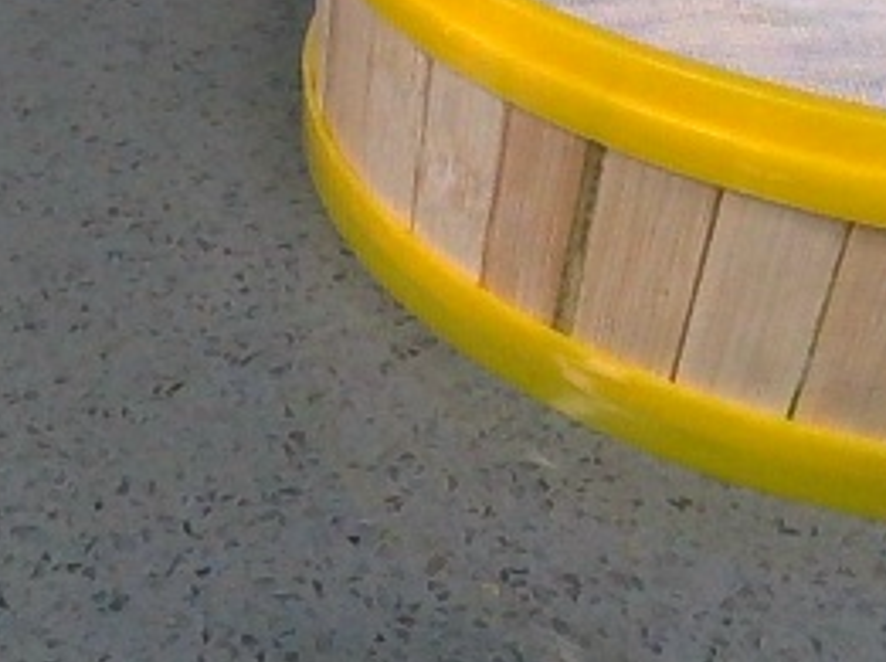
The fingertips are 8.3 centimeters off the table.
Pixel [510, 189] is 3.7 centimeters above the table.
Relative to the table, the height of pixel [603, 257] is 3.3 centimeters.
